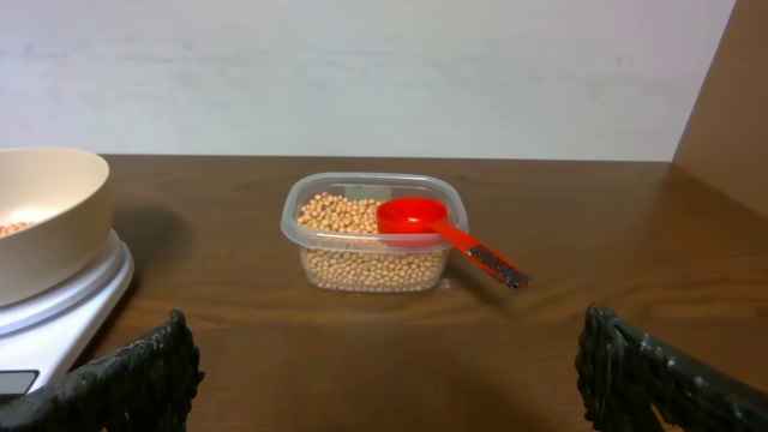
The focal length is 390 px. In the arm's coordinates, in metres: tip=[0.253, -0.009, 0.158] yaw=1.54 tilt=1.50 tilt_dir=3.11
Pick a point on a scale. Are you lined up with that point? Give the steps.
Scale: pixel (52, 322)
Going straight down, the gripper lands: below the picture
Offset right in the picture: about -0.235 m
Offset up in the picture: about 0.140 m
Picture right, in the arm's axes = (cos(yaw), sin(yaw)) = (cos(1.54), sin(1.54)) = (0.031, 1.000)
Picture up, in the arm's axes = (-sin(yaw), cos(yaw)) = (-1.000, 0.031)
Move = offset right * picture right + offset up * picture up = -0.235 * (0.031, 1.000) + 0.140 * (-1.000, 0.031) = (-0.147, -0.231) m
New position = tip + move = (0.253, -0.009) + (-0.147, -0.231) = (0.106, -0.240) m
Length of the move = sqrt((-0.147)^2 + (-0.231)^2) = 0.274 m
Lined up (within 0.02 m)? 0.274 >= 0.02, so no
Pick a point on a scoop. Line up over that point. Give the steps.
Scoop: pixel (406, 215)
Going straight down, the gripper lands: below the picture
Offset right in the picture: about 0.025 m
Offset up in the picture: about 0.255 m
Picture right, in the arm's axes = (cos(yaw), sin(yaw)) = (cos(1.54), sin(1.54)) = (0.031, 1.000)
Picture up, in the arm's axes = (-sin(yaw), cos(yaw)) = (-1.000, 0.031)
Move = offset right * picture right + offset up * picture up = 0.025 * (0.031, 1.000) + 0.255 * (-1.000, 0.031) = (-0.254, 0.033) m
New position = tip + move = (0.253, -0.009) + (-0.254, 0.033) = (-0.001, 0.024) m
Length of the move = sqrt((-0.254)^2 + 0.033^2) = 0.256 m
Lined up before the move (within 0.02 m)? 0.256 >= 0.02, so no
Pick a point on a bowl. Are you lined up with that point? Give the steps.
Bowl: pixel (54, 191)
Going straight down, the gripper lands: below the picture
Offset right in the picture: about -0.296 m
Offset up in the picture: about 0.248 m
Picture right, in the arm's axes = (cos(yaw), sin(yaw)) = (cos(1.54), sin(1.54)) = (0.031, 1.000)
Picture up, in the arm's axes = (-sin(yaw), cos(yaw)) = (-1.000, 0.031)
Move = offset right * picture right + offset up * picture up = -0.296 * (0.031, 1.000) + 0.248 * (-1.000, 0.031) = (-0.257, -0.288) m
New position = tip + move = (0.253, -0.009) + (-0.257, -0.288) = (-0.004, -0.297) m
Length of the move = sqrt((-0.257)^2 + (-0.288)^2) = 0.386 m
Lined up (within 0.02 m)? 0.386 >= 0.02, so no
